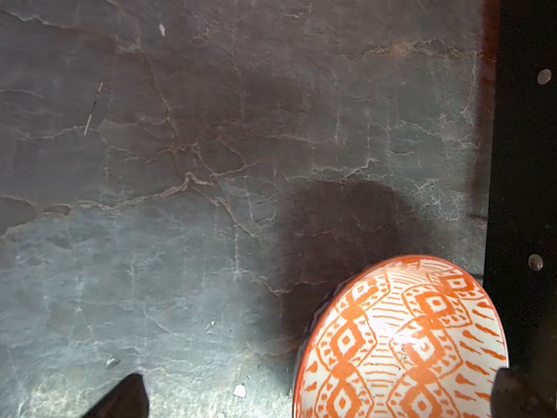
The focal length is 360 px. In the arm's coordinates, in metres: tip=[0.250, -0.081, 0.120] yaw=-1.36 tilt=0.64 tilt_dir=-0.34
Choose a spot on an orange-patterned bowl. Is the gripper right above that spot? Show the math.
Orange-patterned bowl: pixel (404, 355)
Where the gripper would land: (246, 296)
Offset right in the picture ≈ 0.090 m
Offset up in the picture ≈ -0.037 m
Picture right, in the arm's axes = (cos(yaw), sin(yaw)) = (cos(-1.36), sin(-1.36)) = (0.209, -0.978)
Picture up, in the arm's axes = (-sin(yaw), cos(yaw)) = (0.978, 0.209)
Move = offset right * picture right + offset up * picture up = 0.090 * (0.209, -0.978) + (-0.037) * (0.978, 0.209) = (-0.017, -0.096) m
New position = tip + move = (0.250, -0.081) + (-0.017, -0.096) = (0.233, -0.177) m
Length of the move = sqrt((-0.017)^2 + (-0.096)^2) = 0.097 m
Lined up (within 0.02 m)? 0.097 >= 0.02, so no
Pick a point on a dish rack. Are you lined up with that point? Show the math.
Dish rack: pixel (555, 274)
Where the gripper would land: (246, 296)
Offset right in the picture ≈ 0.140 m
Offset up in the picture ≈ 0.013 m
Picture right, in the arm's axes = (cos(yaw), sin(yaw)) = (cos(-1.36), sin(-1.36)) = (0.209, -0.978)
Picture up, in the arm's axes = (-sin(yaw), cos(yaw)) = (0.978, 0.209)
Move = offset right * picture right + offset up * picture up = 0.140 * (0.209, -0.978) + 0.013 * (0.978, 0.209) = (0.042, -0.134) m
New position = tip + move = (0.250, -0.081) + (0.042, -0.134) = (0.292, -0.215) m
Length of the move = sqrt(0.042^2 + (-0.134)^2) = 0.140 m
Lined up (within 0.02 m)? 0.140 >= 0.02, so no
